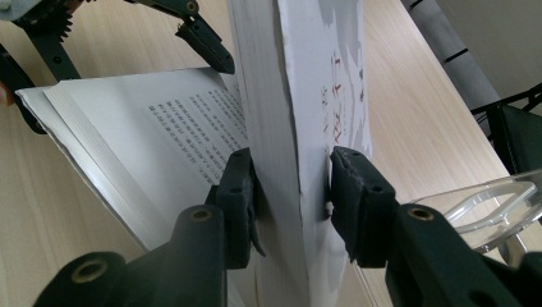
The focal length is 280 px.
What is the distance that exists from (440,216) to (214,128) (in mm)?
128

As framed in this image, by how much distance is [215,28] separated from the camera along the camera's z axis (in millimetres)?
289

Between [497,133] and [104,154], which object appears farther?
[497,133]

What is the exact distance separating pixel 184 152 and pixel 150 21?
0.19m

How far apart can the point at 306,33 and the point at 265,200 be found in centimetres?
5.1

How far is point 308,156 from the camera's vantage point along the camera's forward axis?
84 millimetres

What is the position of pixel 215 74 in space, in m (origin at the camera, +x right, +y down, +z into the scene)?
(-0.040, -0.056, 0.199)

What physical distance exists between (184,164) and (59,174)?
0.13 m

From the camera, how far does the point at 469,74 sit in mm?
1460

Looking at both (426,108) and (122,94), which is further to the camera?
(426,108)

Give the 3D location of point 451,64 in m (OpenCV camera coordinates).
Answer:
(0.986, -0.481, 1.500)

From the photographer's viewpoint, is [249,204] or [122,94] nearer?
[249,204]

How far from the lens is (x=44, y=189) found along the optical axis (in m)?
0.19

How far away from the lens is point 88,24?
0.803 ft

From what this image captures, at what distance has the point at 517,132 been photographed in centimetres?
85.7

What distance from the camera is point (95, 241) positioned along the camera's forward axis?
0.633 feet

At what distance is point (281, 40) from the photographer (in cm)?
7.0

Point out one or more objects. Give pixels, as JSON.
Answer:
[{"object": "cover", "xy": [320, 96]}]
